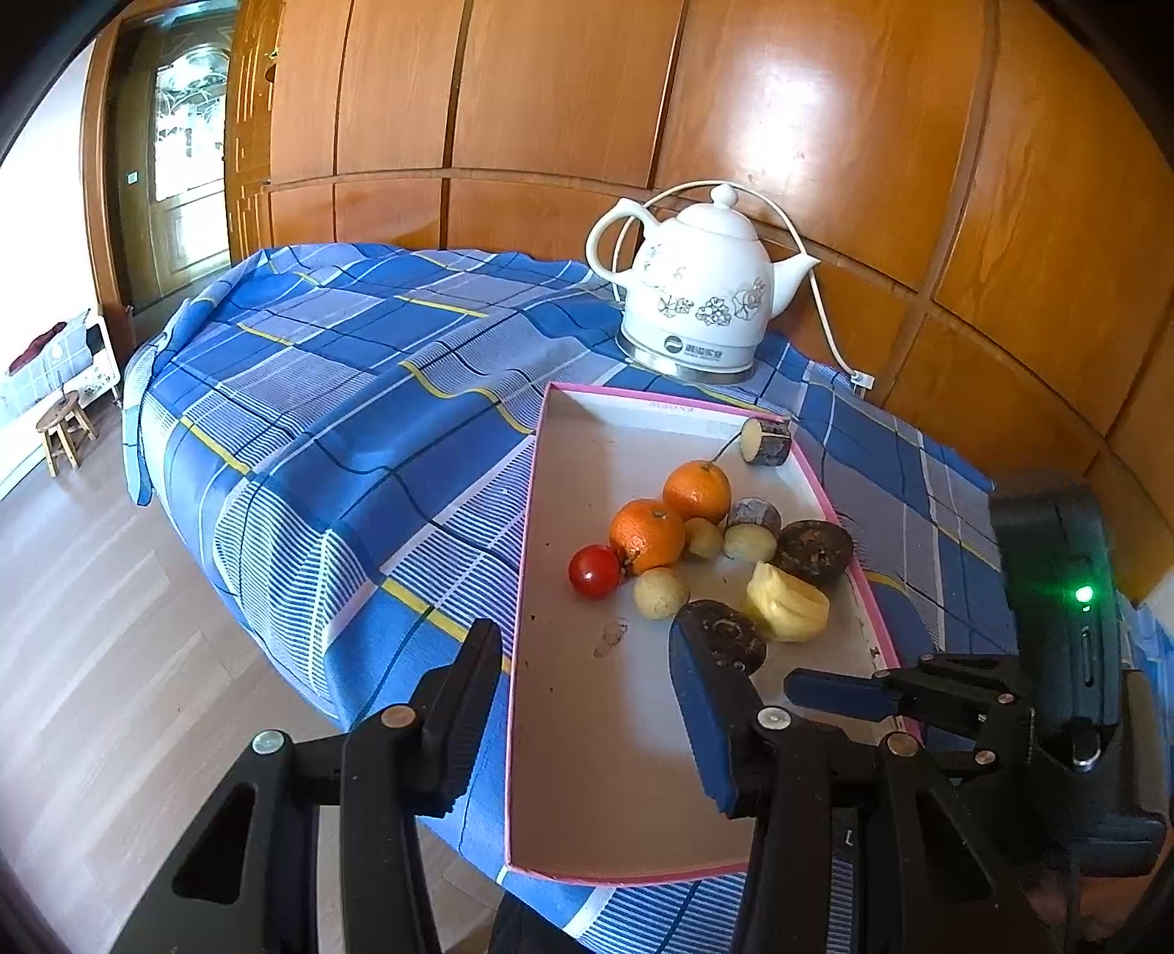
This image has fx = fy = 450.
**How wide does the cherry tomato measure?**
0.025 m

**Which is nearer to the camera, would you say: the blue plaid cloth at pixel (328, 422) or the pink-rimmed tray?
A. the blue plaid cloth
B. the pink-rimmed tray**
B. the pink-rimmed tray

